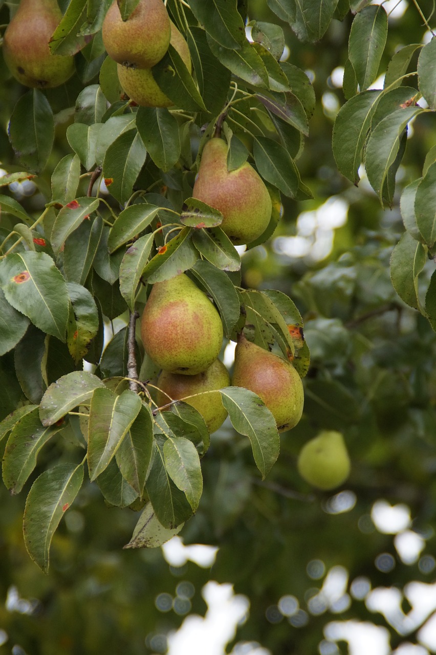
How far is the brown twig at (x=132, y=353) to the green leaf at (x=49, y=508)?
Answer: 145 mm
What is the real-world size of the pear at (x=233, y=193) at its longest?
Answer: 90 mm
